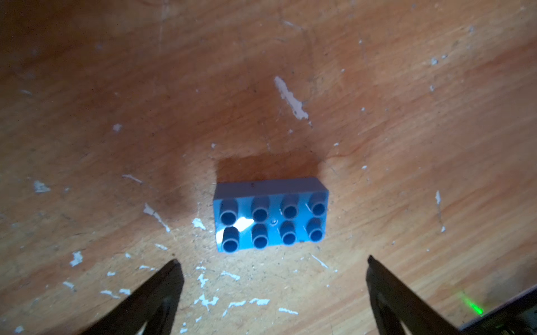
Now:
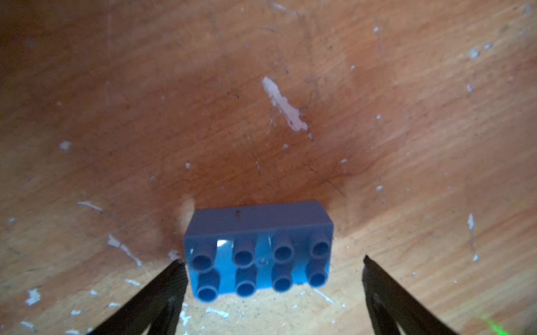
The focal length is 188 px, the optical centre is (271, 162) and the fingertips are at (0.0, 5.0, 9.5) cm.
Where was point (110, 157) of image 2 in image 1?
[152, 138]
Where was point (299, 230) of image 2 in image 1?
[302, 195]
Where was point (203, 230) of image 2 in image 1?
[227, 195]
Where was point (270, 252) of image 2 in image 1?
[279, 213]
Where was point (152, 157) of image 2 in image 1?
[186, 138]
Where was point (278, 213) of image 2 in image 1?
[284, 184]
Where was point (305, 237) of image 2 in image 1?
[306, 201]
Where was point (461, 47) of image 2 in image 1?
[424, 56]
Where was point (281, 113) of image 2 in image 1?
[288, 104]
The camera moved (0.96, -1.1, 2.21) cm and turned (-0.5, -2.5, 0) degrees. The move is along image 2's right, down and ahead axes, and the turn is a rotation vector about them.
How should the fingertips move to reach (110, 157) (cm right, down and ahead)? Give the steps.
Same point in image 1: (152, 138)
Lens distortion: small
With the camera's turn undone = (152, 138) rotated by (0.5, 2.5, 0) degrees = (163, 137)
Shift in x = 163 − 110 = 53 px
Pixels from centre = 163 − 271 = -108 px
Depth = (focal length × move right − pixels from centre × move ahead) ÷ shift = (188 × 0.96 − (-108) × 2.21) ÷ 53 = (180.48 − (-238.68)) ÷ 53 = 419.16 ÷ 53 = 7.9 cm
Right of the camera = (x − centre x) × depth ÷ focal length = (110 − 271) × 7.9 ÷ 188 = -6.8 cm
Down from the camera = (y − centre y) × depth ÷ focal length = (157 − 162) × 7.9 ÷ 188 = -0.2 cm
Offset = (right, down, depth) − fingertips = (-6.8, -0.2, 7.9) − (0.0, 5.0, 9.5) = (-6.8, -5.2, -1.6) cm
Would closing now pinch that exact spot? no
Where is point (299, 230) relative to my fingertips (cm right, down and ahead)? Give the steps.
Same point in image 1: (302, 195)
Lens distortion: small
With the camera's turn undone = (302, 195) rotated by (0.5, 2.5, 0) degrees = (310, 194)
Shift in y = 194 − 230 = -36 px
Pixels from centre = 194 − 162 = 32 px
Depth = (focal length × move down − pixels from centre × move ahead) ÷ shift = (188 × (-1.1) − 32 × 2.21) ÷ (-36) = (-206.8 − 70.72) ÷ (-36) = -277.52 ÷ (-36) = 7.7 cm
Right of the camera ≈ 1.2 cm
Down from the camera ≈ 2.6 cm
Offset = (right, down, depth) − fingertips = (1.2, 2.6, 7.7) − (0.0, 5.0, 9.5) = (1.2, -2.4, -1.8) cm
Would closing now pinch that exact spot? no
